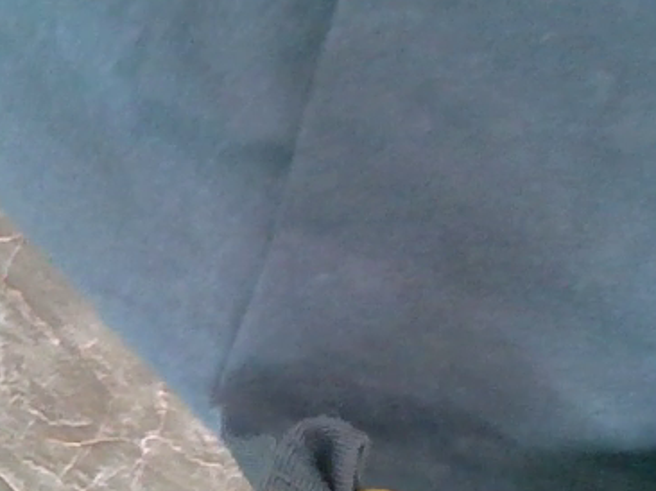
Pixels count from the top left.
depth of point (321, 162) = 4 inches
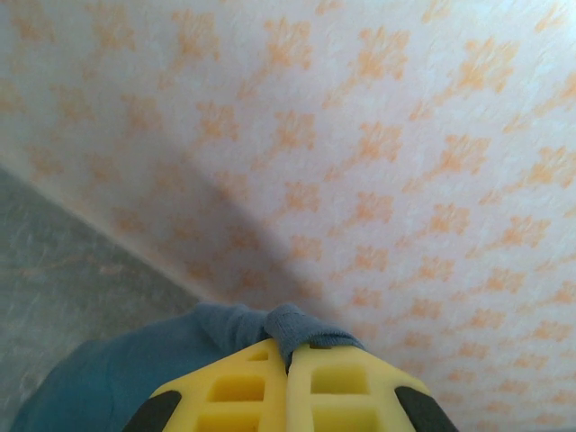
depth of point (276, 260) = 22 inches
